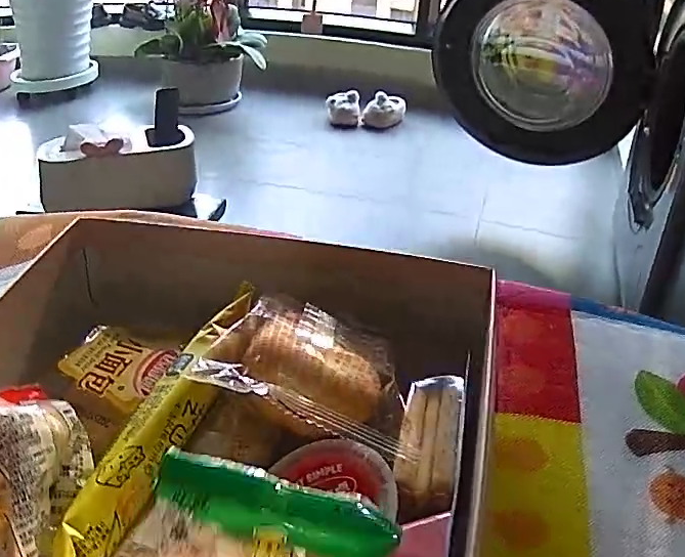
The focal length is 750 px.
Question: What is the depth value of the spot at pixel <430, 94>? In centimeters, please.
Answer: 252 centimeters

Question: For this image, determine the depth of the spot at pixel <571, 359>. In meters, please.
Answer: 0.39 meters

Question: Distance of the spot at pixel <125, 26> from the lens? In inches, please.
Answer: 106 inches

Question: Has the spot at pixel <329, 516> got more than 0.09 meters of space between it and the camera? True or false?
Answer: true

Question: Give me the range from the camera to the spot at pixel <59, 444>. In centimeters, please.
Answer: 24 centimeters

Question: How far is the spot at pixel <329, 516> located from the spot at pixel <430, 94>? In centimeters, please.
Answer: 242 centimeters

